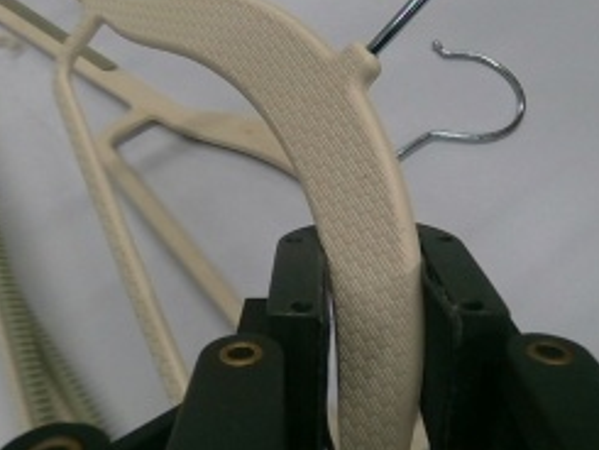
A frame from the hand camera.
Query: What's the depth to the point at (x=86, y=55)?
Result: 22 cm.
Query: Give me the range from the camera to the point at (x=52, y=33).
Result: 23 cm.
Query: What's the z-distance of the point at (x=3, y=365) from the camera?
Result: 16 cm.
Query: How far is the point at (x=86, y=55) away from the point at (x=521, y=15)?
Result: 19 cm.
Query: Depth comparison between the point at (x=50, y=333) and the point at (x=521, y=15): which is farther?
Result: The point at (x=521, y=15).
Query: Camera-to-point at (x=568, y=284) range?
Result: 17 cm.
Query: Report the point-to-point distance between the point at (x=52, y=33) and the point at (x=50, y=333).
Result: 13 cm.
Query: Measure the point at (x=568, y=284) to the point at (x=3, y=365), straight line.
Result: 18 cm.
